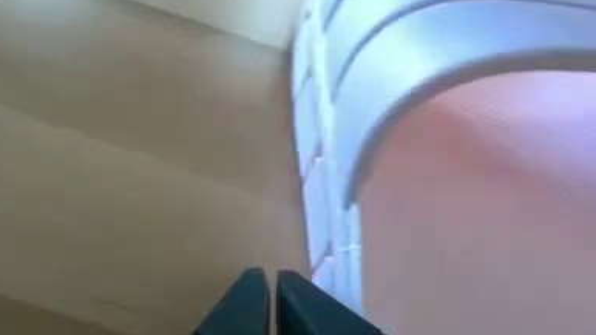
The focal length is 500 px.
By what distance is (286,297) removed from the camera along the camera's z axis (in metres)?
0.091

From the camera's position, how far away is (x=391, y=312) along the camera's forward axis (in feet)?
0.416

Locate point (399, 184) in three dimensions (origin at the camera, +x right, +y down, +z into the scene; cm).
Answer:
(2.8, 0.5, 14.8)

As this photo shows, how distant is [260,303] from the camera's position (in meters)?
0.085

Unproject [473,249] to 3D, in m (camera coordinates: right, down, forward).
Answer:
(0.049, 0.023, 0.146)

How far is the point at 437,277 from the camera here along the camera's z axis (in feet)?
0.451

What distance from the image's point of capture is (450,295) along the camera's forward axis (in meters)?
0.136

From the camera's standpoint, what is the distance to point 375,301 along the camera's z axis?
0.127 m

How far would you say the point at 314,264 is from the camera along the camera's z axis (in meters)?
0.126

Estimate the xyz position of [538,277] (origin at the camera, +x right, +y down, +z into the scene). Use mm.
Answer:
(68, 32, 149)

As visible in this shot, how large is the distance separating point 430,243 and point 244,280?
0.066 m

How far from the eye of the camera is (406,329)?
12.6 cm

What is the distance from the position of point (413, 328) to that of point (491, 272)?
1.28 inches

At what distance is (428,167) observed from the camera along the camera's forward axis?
0.155 metres
